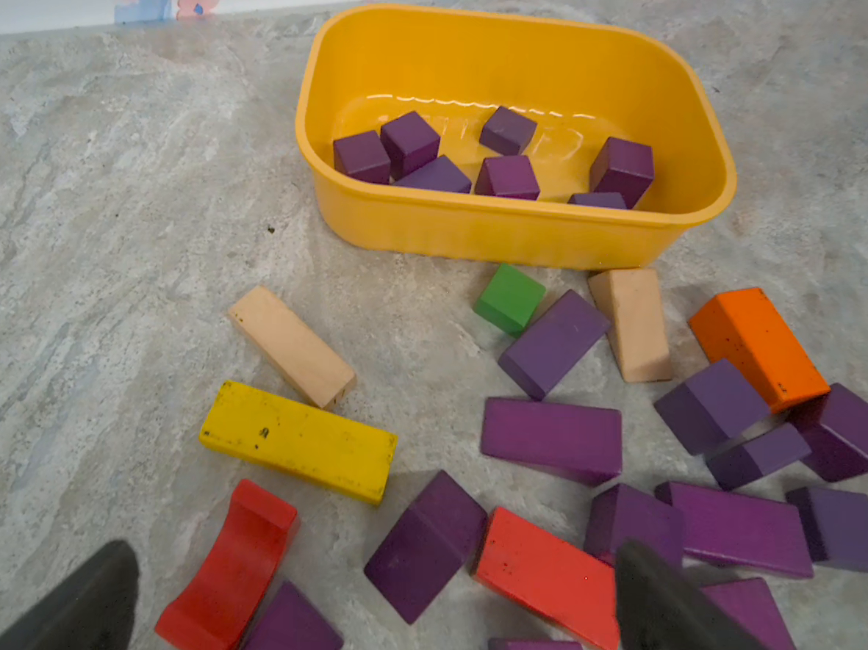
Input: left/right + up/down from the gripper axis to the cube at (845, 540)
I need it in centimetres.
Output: 21.1 cm to the right / 11.2 cm down
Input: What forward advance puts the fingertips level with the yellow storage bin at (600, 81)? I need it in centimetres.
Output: 31.4 cm
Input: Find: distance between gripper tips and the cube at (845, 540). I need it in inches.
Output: 10.0 in
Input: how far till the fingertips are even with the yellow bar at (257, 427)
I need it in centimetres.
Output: 11.6 cm
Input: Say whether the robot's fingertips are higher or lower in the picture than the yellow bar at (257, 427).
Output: Lower
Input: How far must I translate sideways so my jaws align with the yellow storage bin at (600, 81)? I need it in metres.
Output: 0.161 m to the right
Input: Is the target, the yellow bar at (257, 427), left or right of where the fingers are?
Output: Left
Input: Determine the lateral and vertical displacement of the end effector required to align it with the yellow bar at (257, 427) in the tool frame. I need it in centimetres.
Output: 5.7 cm to the left / 7.7 cm down
